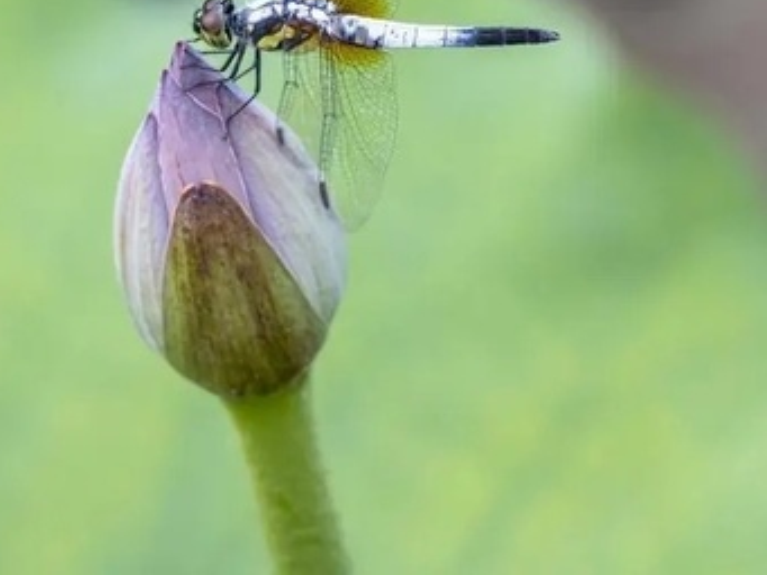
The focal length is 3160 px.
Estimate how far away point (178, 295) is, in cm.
28.8
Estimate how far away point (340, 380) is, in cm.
38.6
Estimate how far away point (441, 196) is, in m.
0.404
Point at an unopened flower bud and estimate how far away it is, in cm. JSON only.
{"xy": [223, 236], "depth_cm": 28.6}
